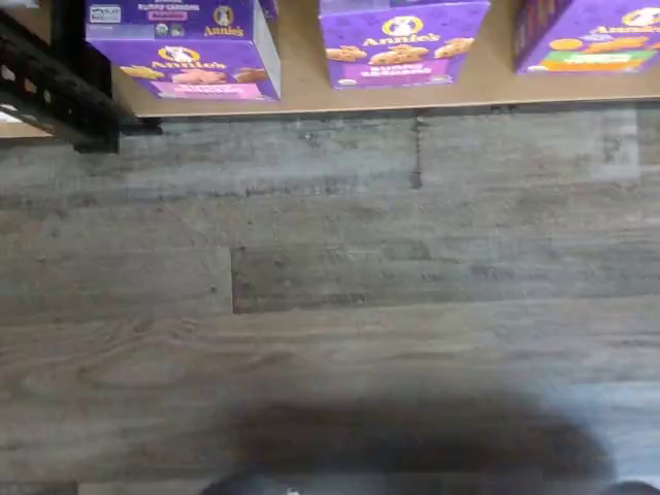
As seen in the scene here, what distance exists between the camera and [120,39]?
1.676 ft

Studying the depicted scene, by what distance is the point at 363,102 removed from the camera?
2.322 ft

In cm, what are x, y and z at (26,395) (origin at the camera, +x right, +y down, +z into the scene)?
(-38.7, 16.9, 77.5)

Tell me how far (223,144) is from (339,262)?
0.21m

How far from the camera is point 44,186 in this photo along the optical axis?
787mm

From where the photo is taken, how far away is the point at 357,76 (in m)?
0.66

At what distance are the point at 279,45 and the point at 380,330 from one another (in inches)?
13.90

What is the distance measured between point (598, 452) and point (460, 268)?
0.27 metres

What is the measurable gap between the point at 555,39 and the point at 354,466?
517mm

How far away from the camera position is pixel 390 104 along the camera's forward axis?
0.71m

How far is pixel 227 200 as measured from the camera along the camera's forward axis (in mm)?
776

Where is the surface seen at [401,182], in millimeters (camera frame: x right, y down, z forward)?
(78, -95, 768)

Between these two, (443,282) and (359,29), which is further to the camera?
(443,282)

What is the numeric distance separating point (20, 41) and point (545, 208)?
57.9cm

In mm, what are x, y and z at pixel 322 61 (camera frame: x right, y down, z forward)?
(-19, -223, 707)

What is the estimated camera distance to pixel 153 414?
2.515ft

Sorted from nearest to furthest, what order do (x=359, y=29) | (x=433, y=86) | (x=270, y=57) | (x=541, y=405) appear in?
(x=359, y=29) < (x=270, y=57) < (x=433, y=86) < (x=541, y=405)

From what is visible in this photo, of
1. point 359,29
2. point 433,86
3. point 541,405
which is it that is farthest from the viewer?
point 541,405

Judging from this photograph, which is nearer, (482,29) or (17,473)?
(482,29)

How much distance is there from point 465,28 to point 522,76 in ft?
0.58

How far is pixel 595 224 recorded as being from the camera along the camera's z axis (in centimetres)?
75.6

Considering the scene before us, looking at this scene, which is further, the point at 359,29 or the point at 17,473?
the point at 17,473

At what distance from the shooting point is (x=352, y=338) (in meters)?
0.76
